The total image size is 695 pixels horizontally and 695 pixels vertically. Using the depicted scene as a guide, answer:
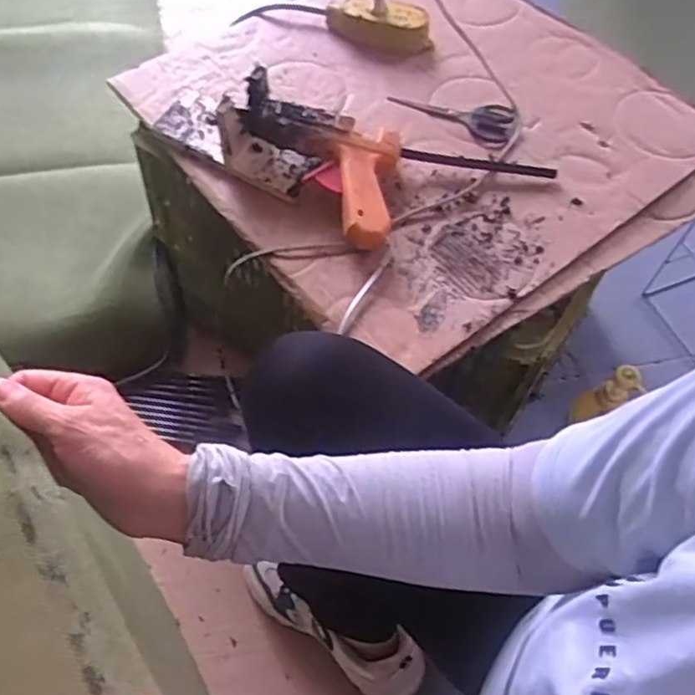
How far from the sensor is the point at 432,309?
2.206 ft

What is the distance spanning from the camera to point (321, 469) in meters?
0.385

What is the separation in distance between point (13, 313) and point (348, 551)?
0.815 meters

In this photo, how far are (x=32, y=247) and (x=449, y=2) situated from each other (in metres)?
0.727

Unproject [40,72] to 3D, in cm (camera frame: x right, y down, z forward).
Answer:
(-54.7, -48.8, 118.8)

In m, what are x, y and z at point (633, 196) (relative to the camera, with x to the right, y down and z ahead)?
(0.320, -0.168, 0.763)

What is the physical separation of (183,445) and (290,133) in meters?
0.463

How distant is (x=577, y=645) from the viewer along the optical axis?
0.307 metres

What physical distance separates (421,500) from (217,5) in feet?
4.742

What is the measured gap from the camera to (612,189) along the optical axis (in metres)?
0.767

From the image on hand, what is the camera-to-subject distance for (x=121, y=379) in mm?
949

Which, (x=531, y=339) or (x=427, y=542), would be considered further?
(x=531, y=339)

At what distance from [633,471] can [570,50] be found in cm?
75.7

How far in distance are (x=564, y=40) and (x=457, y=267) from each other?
41.1 cm

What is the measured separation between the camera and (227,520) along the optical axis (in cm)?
35.7

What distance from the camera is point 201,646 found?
790mm

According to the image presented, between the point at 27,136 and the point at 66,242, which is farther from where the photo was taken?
the point at 27,136

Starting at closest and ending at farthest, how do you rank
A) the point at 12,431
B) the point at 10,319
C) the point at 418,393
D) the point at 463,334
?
the point at 12,431 → the point at 418,393 → the point at 463,334 → the point at 10,319

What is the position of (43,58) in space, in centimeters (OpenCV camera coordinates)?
(-54.4, -51.5, 119.4)

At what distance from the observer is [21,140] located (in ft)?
3.840

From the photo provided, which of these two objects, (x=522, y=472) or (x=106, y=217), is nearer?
(x=522, y=472)

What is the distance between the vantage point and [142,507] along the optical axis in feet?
1.186

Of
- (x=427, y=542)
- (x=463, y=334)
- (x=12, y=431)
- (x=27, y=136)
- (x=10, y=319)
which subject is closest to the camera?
(x=12, y=431)
